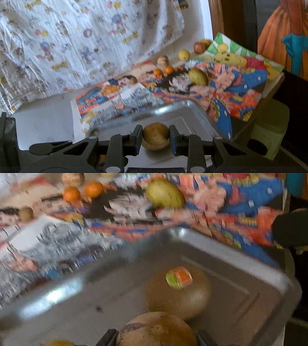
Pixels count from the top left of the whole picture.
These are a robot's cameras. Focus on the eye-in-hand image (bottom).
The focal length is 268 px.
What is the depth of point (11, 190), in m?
0.453
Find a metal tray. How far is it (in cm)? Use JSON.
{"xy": [248, 255], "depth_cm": 32.5}
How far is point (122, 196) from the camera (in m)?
0.512
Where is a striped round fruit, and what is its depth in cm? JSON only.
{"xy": [73, 175], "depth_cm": 52.6}
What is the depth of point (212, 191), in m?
0.505
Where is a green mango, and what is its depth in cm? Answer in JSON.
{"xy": [165, 193], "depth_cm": 44.8}
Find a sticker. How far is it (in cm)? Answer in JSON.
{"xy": [179, 277], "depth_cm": 23.4}
